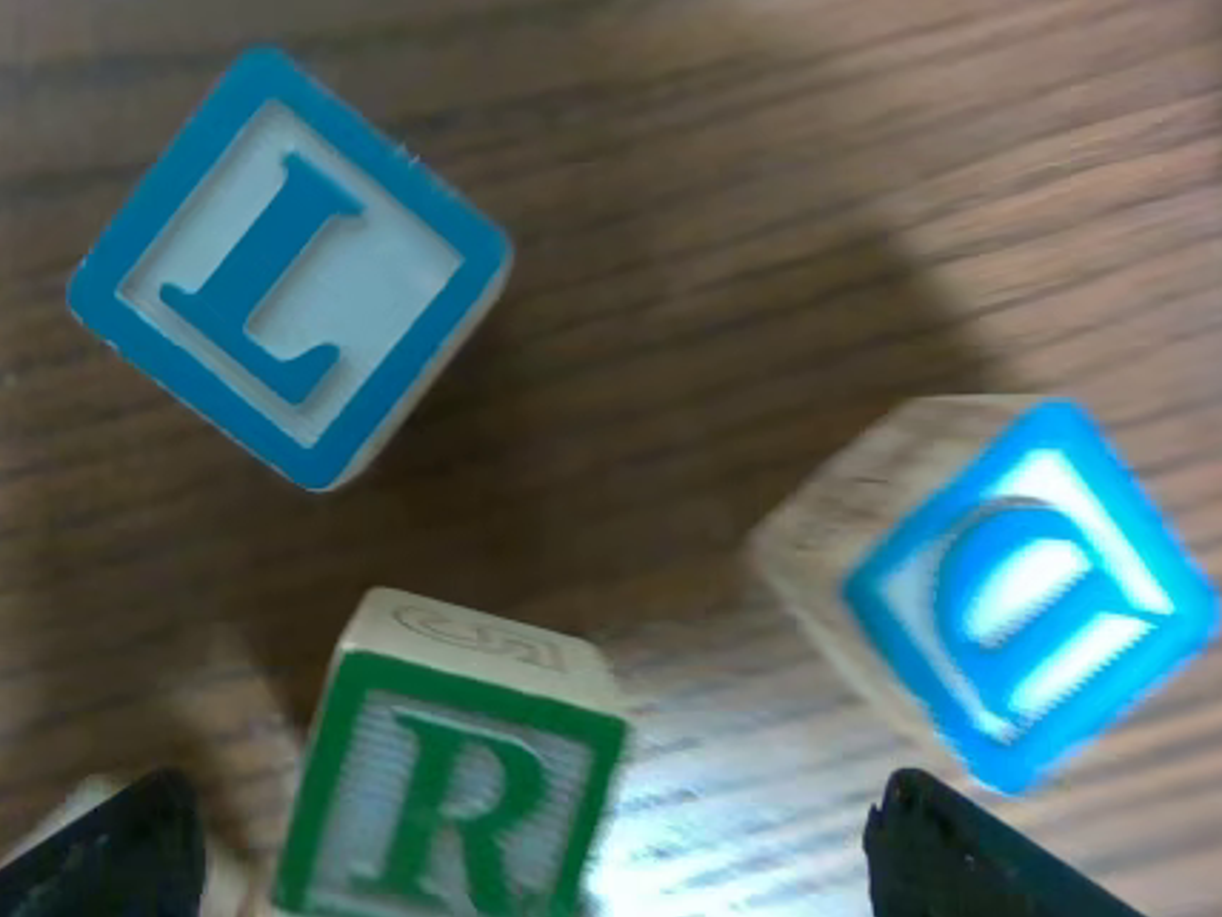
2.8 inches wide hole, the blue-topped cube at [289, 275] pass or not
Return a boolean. true
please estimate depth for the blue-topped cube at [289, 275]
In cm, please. 8.4
